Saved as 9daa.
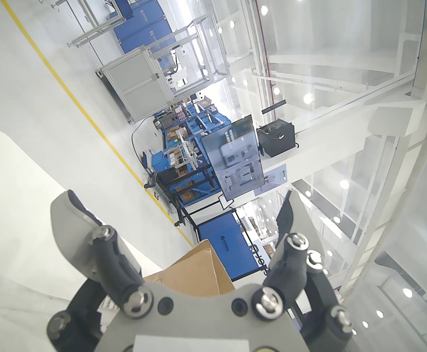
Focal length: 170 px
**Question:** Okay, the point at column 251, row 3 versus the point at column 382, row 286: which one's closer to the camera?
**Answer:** the point at column 382, row 286

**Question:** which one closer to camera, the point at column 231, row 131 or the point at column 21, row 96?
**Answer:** the point at column 21, row 96

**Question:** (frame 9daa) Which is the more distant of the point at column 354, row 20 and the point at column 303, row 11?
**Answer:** the point at column 303, row 11

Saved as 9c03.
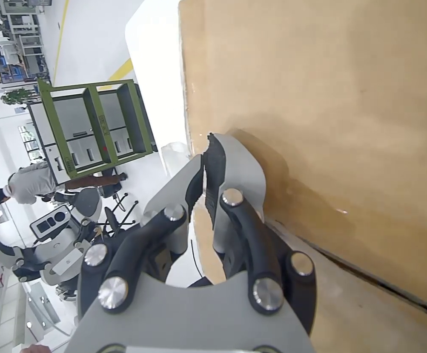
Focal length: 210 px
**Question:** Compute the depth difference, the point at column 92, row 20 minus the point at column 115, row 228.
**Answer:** -0.84 m

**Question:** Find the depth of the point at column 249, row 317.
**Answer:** 0.07 m

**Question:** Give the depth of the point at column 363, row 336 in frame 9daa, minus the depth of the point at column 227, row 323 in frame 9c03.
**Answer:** 8.38 m

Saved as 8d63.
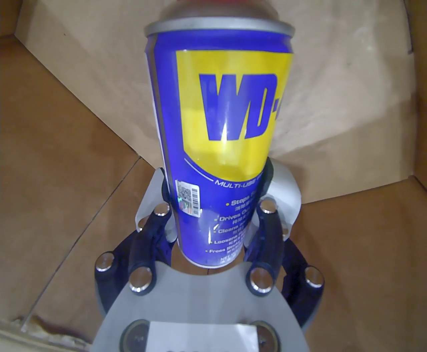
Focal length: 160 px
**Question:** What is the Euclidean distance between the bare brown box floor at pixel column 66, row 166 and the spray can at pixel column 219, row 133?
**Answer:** 0.11 m

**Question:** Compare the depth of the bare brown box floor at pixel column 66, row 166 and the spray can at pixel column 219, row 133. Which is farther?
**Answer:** the bare brown box floor

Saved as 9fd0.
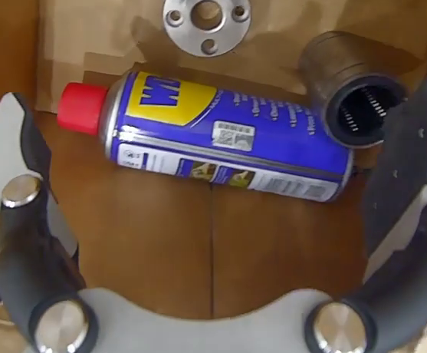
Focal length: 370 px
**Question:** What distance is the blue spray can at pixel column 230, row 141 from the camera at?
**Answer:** 0.23 m

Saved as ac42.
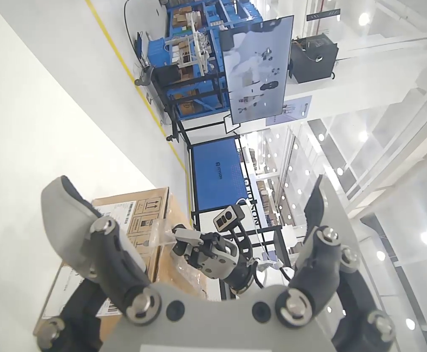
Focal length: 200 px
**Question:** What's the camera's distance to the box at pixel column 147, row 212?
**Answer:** 0.37 m

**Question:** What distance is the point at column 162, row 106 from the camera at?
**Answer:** 3.10 m

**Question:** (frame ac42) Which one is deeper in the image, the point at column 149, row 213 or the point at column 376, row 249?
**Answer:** the point at column 376, row 249

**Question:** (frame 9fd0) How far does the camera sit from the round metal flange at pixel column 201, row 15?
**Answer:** 0.22 m

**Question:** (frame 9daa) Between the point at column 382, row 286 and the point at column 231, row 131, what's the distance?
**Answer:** 11.94 m

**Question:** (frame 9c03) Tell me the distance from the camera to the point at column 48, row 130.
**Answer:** 1.45 m

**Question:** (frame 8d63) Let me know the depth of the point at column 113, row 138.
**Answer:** 0.16 m

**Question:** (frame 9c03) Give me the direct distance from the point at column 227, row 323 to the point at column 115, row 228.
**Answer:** 2.97 m

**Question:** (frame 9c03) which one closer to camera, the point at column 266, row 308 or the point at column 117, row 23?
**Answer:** the point at column 266, row 308

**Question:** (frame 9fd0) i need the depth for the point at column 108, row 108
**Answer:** 0.22 m

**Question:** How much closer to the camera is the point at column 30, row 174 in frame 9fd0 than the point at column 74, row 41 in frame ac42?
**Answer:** 1.25 m

